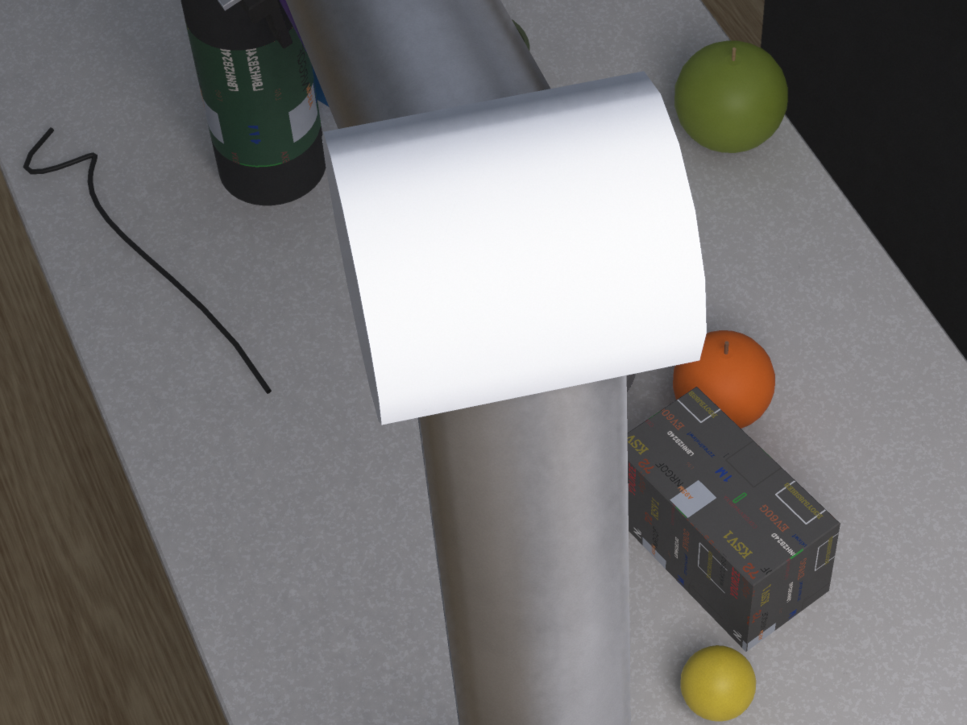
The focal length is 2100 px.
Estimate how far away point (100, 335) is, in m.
1.389
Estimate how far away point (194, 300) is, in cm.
139.9
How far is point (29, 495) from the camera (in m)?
2.363
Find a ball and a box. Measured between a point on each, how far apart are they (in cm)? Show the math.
Ball: pixel (718, 683), depth ~ 117.1 cm
Box: pixel (727, 519), depth ~ 119.2 cm
Offset across the image ~ 9.0 cm
Depth offset = 119.2 - 117.1 = 2.1 cm
Total distance = sqrt(offset across the image**2 + depth offset**2) = sqrt(9.0**2 + 2.1**2) = 9.2 cm
